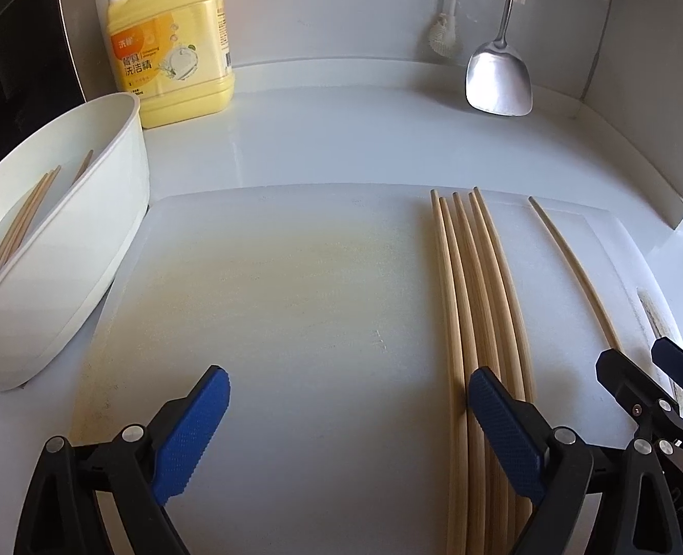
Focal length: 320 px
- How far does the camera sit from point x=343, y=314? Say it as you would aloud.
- fourteen centimetres
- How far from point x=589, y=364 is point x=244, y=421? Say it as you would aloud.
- seventeen centimetres
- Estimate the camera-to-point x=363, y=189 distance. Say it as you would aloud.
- twenty centimetres
